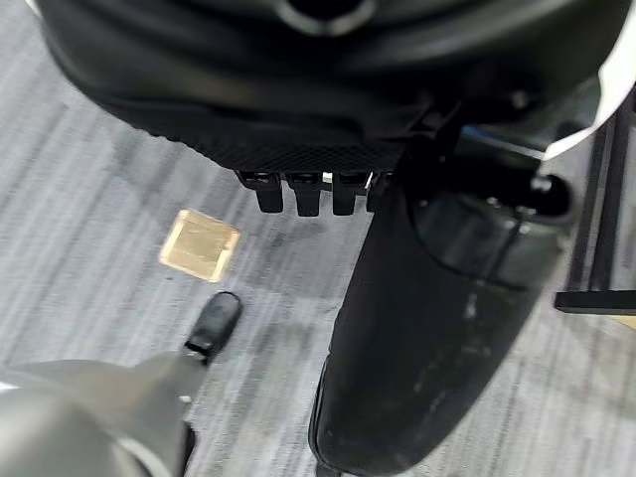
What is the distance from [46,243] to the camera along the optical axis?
1.837 ft

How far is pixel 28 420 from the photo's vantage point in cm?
13.7

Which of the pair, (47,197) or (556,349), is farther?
(556,349)

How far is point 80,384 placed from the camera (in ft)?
0.559

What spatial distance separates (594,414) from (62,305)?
1150 millimetres

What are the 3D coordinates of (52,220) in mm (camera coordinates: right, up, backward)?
(-525, 57, -567)

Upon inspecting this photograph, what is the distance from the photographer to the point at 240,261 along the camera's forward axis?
60.6 centimetres

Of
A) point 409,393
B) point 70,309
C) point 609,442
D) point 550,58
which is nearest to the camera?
point 550,58

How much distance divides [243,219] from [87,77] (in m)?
0.582

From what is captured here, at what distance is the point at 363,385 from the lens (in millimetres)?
67

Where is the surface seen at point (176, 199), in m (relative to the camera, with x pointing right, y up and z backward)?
(-0.310, 0.102, -0.602)

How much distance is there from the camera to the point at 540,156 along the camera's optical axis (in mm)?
49

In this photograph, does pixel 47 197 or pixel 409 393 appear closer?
pixel 409 393

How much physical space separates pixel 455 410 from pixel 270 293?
57.0 cm

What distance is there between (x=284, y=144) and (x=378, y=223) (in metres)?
0.027

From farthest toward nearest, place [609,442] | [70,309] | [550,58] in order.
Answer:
[609,442] → [70,309] → [550,58]

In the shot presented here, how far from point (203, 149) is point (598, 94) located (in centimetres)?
7.8

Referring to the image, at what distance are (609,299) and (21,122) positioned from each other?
1.210 metres

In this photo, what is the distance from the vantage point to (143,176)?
0.599 meters

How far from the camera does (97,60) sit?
4.9 centimetres

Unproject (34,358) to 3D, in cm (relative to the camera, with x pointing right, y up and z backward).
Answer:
(-52.7, -19.0, -53.0)

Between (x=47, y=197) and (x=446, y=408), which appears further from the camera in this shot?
(x=47, y=197)

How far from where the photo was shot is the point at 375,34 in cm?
4.1
